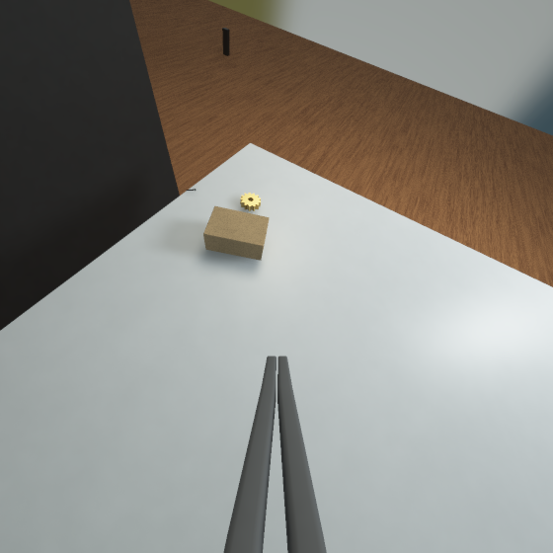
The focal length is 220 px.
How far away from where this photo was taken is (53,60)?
17.73 inches

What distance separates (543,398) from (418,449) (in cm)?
26.0

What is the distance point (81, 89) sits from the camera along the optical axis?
510 millimetres

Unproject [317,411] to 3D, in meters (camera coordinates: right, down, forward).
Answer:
(0.056, 0.184, 0.302)

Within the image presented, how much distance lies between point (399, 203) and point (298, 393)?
1.762 metres

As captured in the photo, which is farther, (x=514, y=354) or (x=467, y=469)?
(x=514, y=354)

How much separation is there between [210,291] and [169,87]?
2.532 metres

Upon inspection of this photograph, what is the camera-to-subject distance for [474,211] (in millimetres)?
1764

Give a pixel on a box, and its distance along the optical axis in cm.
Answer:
(236,233), 38.2 cm

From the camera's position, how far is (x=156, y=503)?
234 millimetres

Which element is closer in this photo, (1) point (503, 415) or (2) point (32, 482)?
(2) point (32, 482)

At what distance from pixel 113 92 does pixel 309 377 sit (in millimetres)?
814

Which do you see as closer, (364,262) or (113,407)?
(113,407)

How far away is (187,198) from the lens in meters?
0.464

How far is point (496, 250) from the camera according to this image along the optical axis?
61.38 inches

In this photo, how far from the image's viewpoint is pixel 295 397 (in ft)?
1.005

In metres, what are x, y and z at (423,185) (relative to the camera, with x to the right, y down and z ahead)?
(1.224, -0.762, 1.844)

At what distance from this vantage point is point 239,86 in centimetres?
224.0

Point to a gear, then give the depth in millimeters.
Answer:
[250, 201], 471 millimeters
